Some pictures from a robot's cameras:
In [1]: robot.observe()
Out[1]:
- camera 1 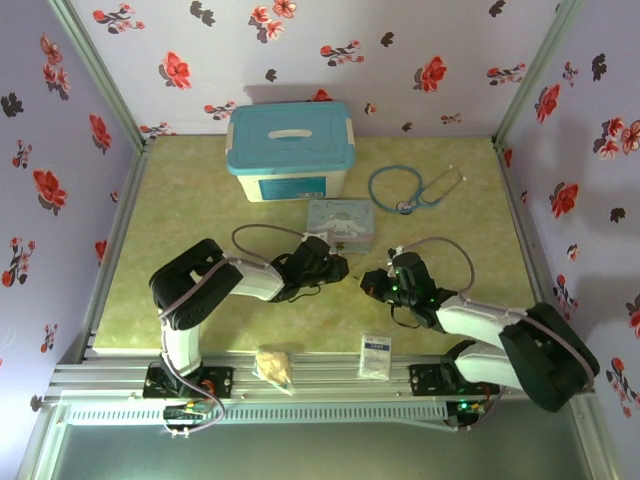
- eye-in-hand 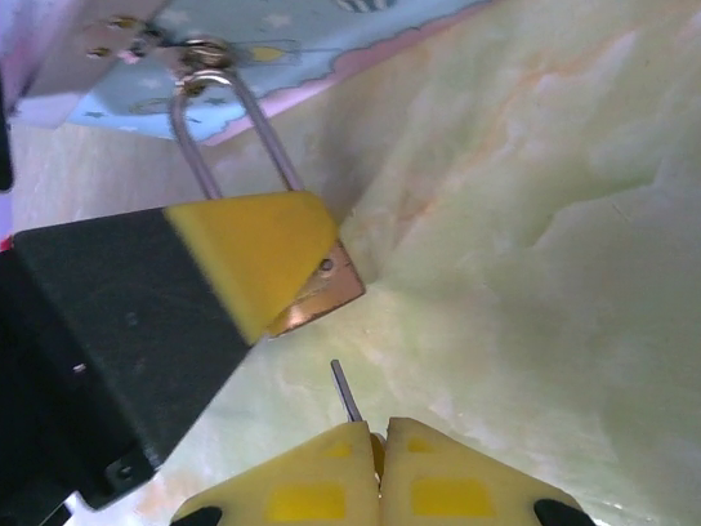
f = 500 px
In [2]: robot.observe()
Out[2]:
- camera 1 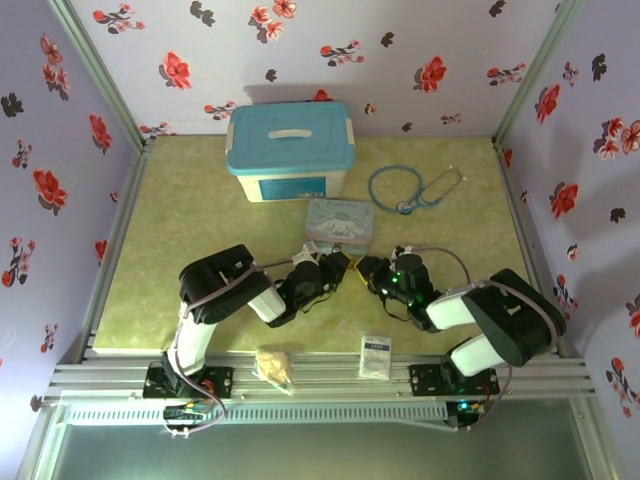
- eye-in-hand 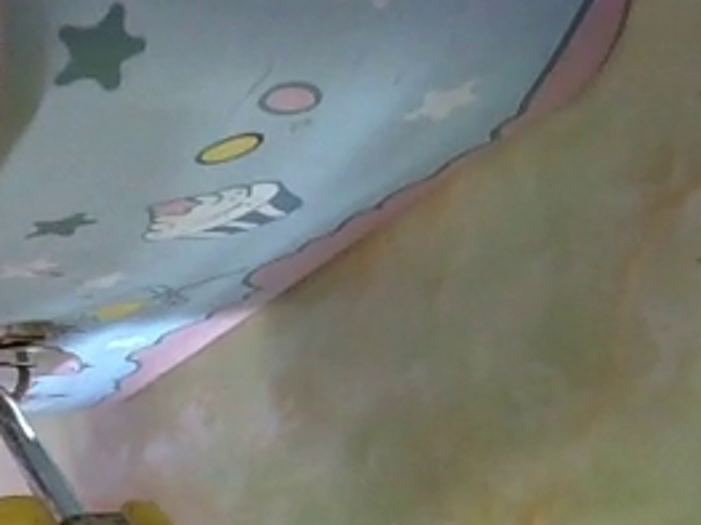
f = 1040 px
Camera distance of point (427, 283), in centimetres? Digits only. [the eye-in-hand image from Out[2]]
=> 13.1
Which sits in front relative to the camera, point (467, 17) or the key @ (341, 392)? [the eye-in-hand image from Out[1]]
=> point (467, 17)
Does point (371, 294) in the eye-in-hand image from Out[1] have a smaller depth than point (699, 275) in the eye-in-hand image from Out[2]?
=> no
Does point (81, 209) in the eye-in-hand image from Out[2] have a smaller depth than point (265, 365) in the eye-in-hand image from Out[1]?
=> yes
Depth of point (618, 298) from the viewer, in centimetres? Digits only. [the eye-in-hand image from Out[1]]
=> 9.4
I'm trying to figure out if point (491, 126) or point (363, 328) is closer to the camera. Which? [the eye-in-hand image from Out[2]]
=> point (491, 126)
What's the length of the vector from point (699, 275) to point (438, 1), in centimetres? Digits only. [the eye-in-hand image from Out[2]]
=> 3.4
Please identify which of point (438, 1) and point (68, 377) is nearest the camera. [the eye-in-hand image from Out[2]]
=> point (438, 1)
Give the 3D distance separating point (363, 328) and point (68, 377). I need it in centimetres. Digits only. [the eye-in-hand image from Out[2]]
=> 5.8
